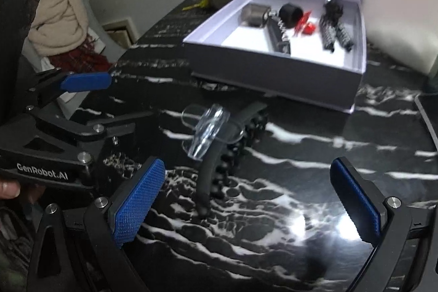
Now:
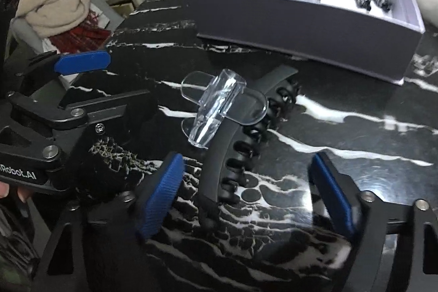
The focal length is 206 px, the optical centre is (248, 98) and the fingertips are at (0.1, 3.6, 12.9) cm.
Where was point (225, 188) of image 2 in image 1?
[214, 187]
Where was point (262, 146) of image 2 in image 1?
[240, 159]
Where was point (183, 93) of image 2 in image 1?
[184, 121]
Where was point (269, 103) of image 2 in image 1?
[246, 129]
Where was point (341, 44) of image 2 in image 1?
[302, 85]
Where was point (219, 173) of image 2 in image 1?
[210, 176]
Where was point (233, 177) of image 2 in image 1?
[220, 178]
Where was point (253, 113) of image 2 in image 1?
[234, 135]
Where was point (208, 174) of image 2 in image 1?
[203, 177]
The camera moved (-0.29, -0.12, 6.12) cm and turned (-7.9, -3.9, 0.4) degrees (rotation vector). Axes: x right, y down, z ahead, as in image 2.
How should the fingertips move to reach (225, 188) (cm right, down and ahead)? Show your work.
Match in image 1: (214, 187)
Lens distortion: small
Corrected for the turn = (214, 187) rotated by (7.9, 3.9, -0.4) degrees = (230, 155)
Disparity in y = 155 - 188 = -33 px
Pixels from centre = 155 - 98 = 57 px
Depth = (focal length * move down - pixels from centre * move ahead) / disparity = (206 * (-0.12) - 57 * 6.12) / (-33) = (-24.72 - 348.84) / (-33) = -373.56 / (-33) = 11.3 cm
Right of the camera ≈ -1.4 cm
Down from the camera ≈ 5.4 cm
Offset = (right, down, depth) - fingertips = (-1.4, 5.4, 11.3) - (0.1, 3.6, 12.9) = (-1.5, 1.8, -1.6) cm
Between the fingers? maybe
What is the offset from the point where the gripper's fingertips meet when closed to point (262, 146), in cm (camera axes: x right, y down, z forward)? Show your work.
Match in image 1: (240, 159)
Lens distortion: too large to triangulate
Depth by eye ≈ 14.0 cm
Right of the camera = (x - centre x) * depth / focal length = (262 - 248) * 14.0 / 206 = 1.0 cm
Down from the camera = (y - centre y) * depth / focal length = (146 - 98) * 14.0 / 206 = 3.3 cm
Offset = (right, down, depth) - fingertips = (1.0, 3.3, 14.0) - (0.1, 3.6, 12.9) = (0.9, -0.3, 1.1) cm
Between the fingers? maybe
